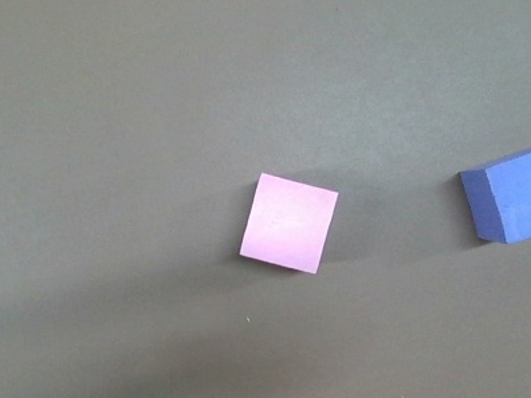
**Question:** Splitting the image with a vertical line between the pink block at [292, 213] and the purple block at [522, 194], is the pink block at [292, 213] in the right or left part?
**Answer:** left

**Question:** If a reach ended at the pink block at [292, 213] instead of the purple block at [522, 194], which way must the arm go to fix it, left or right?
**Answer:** right

